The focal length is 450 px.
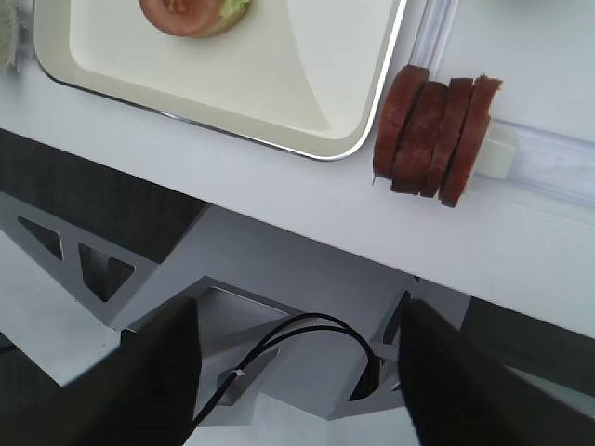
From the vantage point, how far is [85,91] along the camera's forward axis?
322mm

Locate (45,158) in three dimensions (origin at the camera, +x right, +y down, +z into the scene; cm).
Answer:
(-25.0, -5.0, 44.9)

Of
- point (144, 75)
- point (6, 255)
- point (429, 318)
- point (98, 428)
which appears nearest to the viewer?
point (98, 428)

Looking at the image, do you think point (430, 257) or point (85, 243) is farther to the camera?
point (85, 243)

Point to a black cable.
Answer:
(307, 329)

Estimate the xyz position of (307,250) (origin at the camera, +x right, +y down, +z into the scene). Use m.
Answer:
(0.009, 0.053, 0.576)

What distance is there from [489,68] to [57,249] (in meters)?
0.439

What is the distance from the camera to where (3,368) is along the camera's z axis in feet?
5.498

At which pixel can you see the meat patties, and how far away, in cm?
[431,137], 21.9 cm

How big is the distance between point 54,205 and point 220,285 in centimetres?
20.6

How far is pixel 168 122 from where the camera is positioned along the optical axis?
0.334 metres

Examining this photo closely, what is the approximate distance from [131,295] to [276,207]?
307 millimetres

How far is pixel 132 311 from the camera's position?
0.524 meters

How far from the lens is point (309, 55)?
28.7 centimetres

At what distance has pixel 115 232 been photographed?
552 millimetres

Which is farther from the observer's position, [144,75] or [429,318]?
[144,75]

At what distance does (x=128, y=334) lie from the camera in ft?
1.177

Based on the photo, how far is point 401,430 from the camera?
356 mm

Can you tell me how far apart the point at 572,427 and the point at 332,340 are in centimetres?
46.7
